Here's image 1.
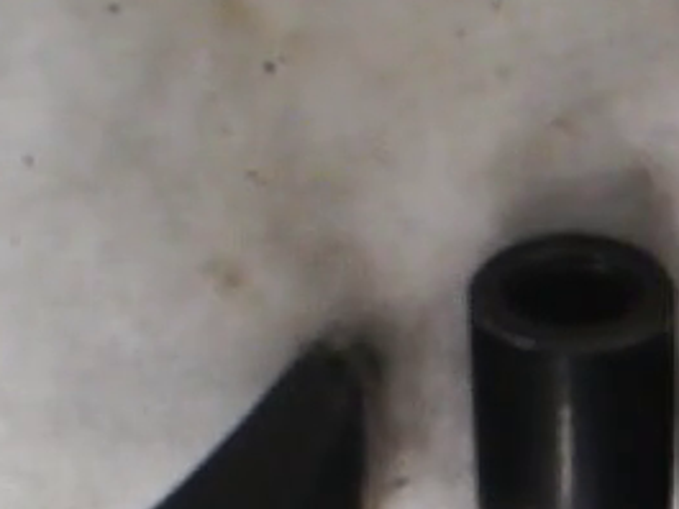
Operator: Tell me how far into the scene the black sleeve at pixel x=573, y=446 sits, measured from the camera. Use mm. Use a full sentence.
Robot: The black sleeve at pixel x=573, y=446 has a depth from the camera of 105 mm.
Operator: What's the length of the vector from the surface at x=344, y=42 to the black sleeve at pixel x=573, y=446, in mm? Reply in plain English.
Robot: Straight-line distance, the surface at x=344, y=42 to the black sleeve at pixel x=573, y=446: 38 mm.
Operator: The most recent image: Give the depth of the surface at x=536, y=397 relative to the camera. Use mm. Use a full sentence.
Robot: In camera coordinates, the surface at x=536, y=397 has a depth of 103 mm.
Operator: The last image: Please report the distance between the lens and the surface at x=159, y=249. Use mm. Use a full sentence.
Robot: The surface at x=159, y=249 has a depth from the camera of 116 mm.
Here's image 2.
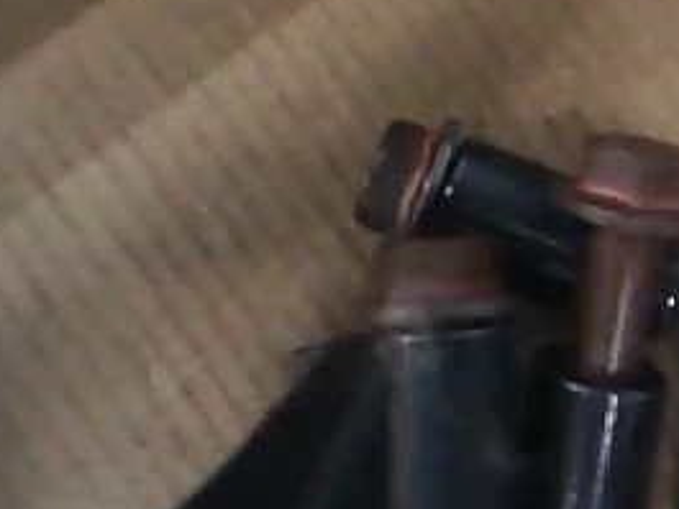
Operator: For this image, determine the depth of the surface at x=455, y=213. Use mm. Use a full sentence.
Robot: Relative to the camera, the surface at x=455, y=213 sits at a depth of 168 mm.
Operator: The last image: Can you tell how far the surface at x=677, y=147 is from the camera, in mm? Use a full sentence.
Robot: In camera coordinates, the surface at x=677, y=147 has a depth of 181 mm.
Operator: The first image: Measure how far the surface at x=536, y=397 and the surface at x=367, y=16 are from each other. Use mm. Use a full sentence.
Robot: As the crow flies, the surface at x=536, y=397 to the surface at x=367, y=16 is 34 mm.
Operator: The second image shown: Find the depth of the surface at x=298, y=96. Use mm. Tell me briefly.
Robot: The camera depth at the surface at x=298, y=96 is 185 mm.
